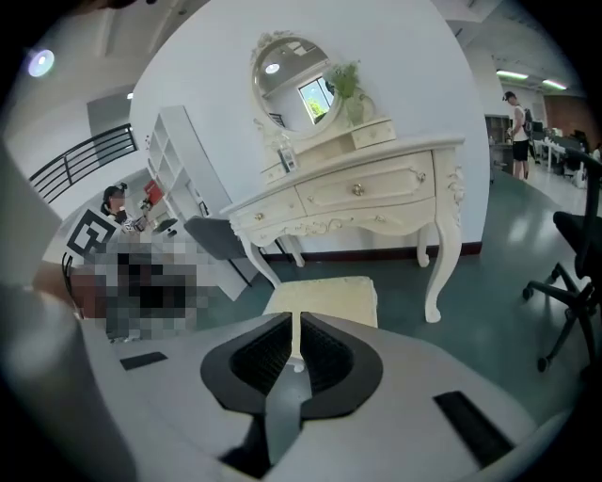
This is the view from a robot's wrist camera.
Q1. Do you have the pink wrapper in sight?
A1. no

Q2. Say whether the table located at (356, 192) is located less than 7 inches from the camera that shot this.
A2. no

